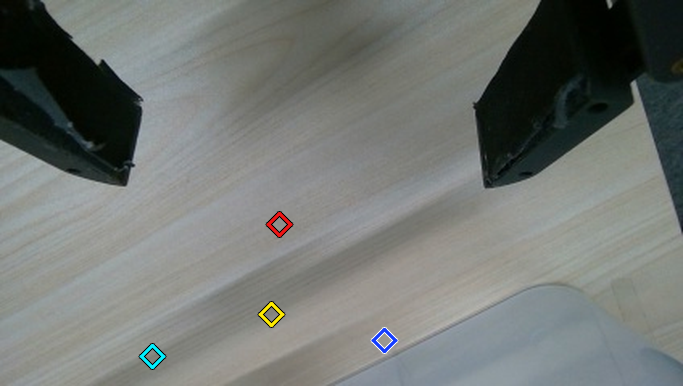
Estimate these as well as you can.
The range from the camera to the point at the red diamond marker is 0.15 m.
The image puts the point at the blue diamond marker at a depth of 0.17 m.
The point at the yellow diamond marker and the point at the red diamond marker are 0.04 m apart.
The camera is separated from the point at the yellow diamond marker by 0.16 m.
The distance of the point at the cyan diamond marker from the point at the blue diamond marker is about 0.11 m.
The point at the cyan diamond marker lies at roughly 0.16 m from the camera.
